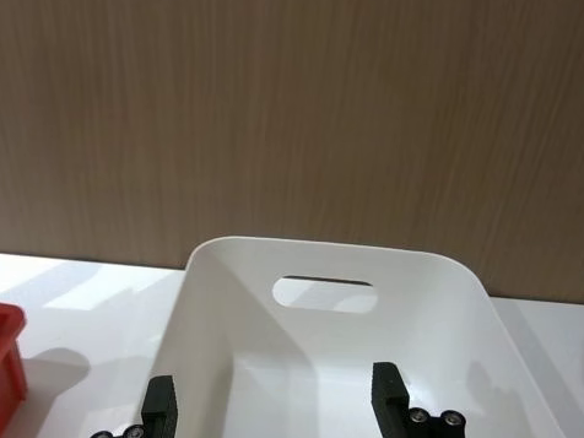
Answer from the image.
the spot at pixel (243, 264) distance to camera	35.4cm
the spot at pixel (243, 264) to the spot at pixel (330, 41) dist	19.2cm
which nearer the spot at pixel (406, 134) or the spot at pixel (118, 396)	the spot at pixel (118, 396)
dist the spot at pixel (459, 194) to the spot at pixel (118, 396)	34.3cm
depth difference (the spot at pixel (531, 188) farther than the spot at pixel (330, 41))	6.1cm
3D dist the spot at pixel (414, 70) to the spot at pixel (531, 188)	15.9cm
